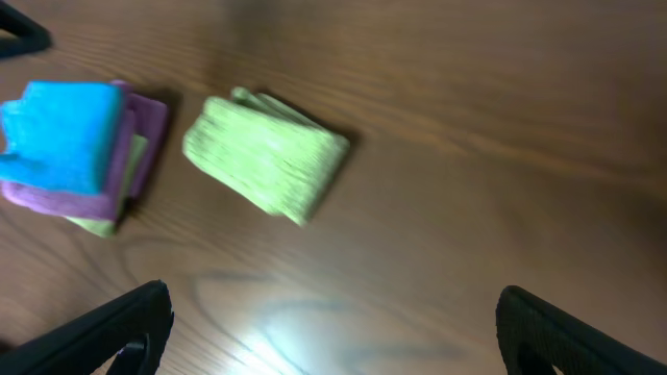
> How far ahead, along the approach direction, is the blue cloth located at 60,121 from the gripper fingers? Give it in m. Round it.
0.31 metres.
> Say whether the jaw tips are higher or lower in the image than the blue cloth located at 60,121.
Lower.
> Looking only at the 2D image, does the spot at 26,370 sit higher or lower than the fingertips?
Lower.
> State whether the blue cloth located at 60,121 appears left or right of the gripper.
Left.
